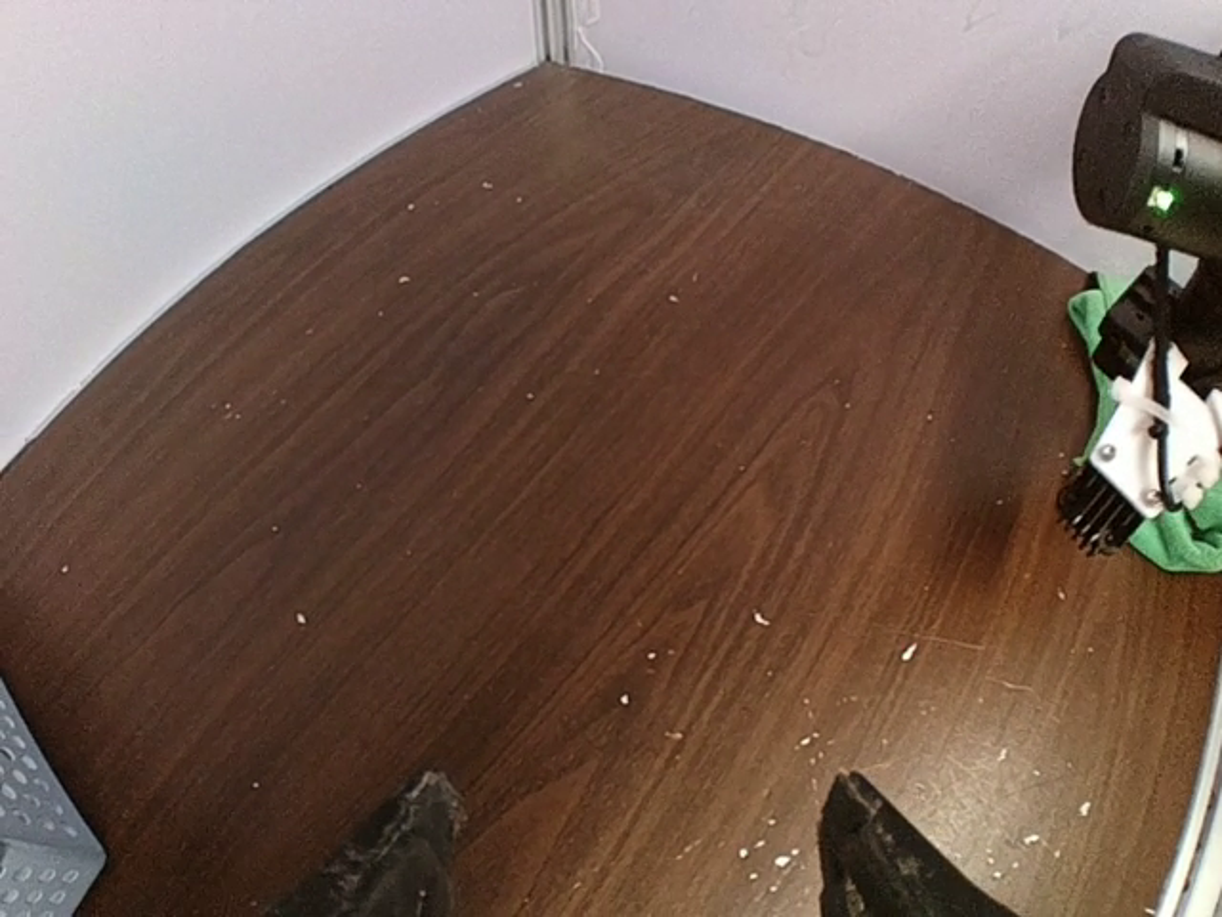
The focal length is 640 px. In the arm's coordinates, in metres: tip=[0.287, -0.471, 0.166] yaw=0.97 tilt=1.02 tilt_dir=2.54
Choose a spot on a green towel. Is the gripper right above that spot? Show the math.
Green towel: at (1180, 545)
Spot straight below the gripper: (635, 841)
Error right in the picture ≈ 0.299 m
Error up in the picture ≈ 0.109 m
Picture right, in the arm's axes = (cos(yaw), sin(yaw)) = (cos(0.97), sin(0.97)) = (0.565, 0.825)
Picture up, in the arm's axes = (-sin(yaw), cos(yaw)) = (-0.825, 0.565)
Move = error right × picture right + error up × picture up = 0.299 × (0.565, 0.825) + 0.109 × (-0.825, 0.565) = (0.079, 0.308) m
Goal = tip + move = (0.287, -0.471) + (0.079, 0.308) = (0.366, -0.163) m
Distance to move = √(0.079² + 0.308²) = 0.318 m
Lined up (within 0.02 m)? 0.318 ≥ 0.02, so no
